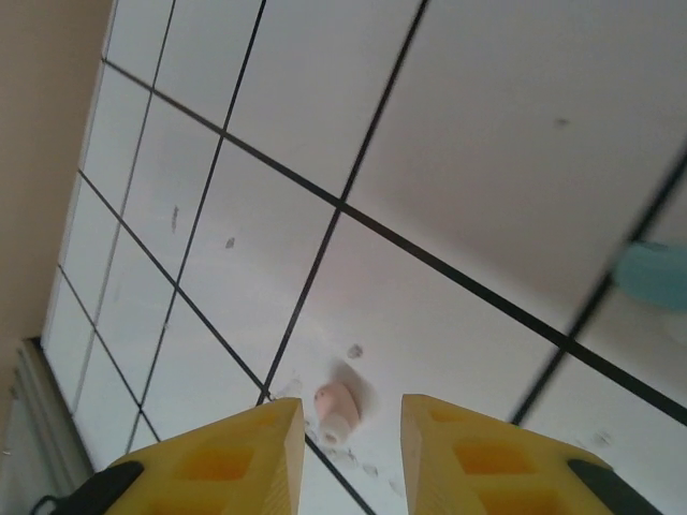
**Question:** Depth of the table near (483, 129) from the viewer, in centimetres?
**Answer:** I'd estimate 14 cm.

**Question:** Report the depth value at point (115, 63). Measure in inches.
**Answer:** The depth is 13 in.

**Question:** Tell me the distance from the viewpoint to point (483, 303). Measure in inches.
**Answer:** About 5 in.

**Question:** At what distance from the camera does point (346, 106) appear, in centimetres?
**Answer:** Depth: 18 cm.

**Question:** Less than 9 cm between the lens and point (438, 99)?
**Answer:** No.

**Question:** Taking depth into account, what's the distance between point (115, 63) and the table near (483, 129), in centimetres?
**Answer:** 32 cm

